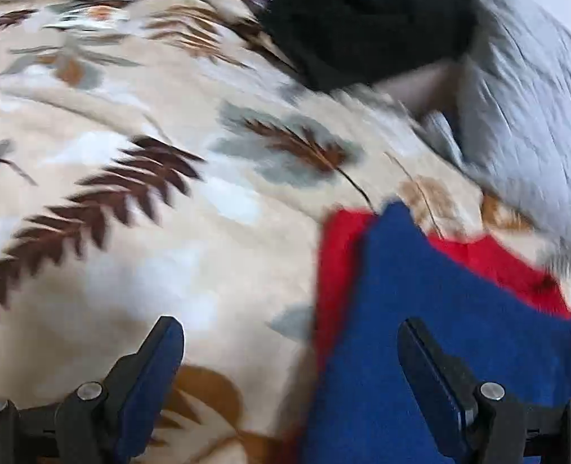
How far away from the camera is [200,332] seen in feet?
0.57

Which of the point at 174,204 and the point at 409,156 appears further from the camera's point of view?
the point at 409,156

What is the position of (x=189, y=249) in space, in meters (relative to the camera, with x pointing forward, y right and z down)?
(0.205, -0.058, 0.011)

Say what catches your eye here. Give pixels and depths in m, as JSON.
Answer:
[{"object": "bed", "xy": [65, 193], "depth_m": 0.190}]

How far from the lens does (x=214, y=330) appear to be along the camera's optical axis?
0.18m

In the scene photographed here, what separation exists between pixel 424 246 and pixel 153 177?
20.9 centimetres

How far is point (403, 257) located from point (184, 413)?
17.5 centimetres

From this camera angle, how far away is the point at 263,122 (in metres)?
0.32

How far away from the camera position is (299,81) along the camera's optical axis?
1.393 ft

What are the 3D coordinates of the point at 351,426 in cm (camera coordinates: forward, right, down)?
(15.2, 3.3, 9.8)

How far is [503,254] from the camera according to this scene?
0.994 ft

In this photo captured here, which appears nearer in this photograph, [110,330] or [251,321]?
[110,330]

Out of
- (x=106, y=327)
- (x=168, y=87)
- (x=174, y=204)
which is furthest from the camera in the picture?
(x=168, y=87)

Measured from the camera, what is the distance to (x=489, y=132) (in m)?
0.38

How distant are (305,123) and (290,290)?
202mm

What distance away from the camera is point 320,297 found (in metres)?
0.22

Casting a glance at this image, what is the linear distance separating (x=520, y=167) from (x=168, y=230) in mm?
426

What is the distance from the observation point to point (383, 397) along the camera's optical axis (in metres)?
0.17
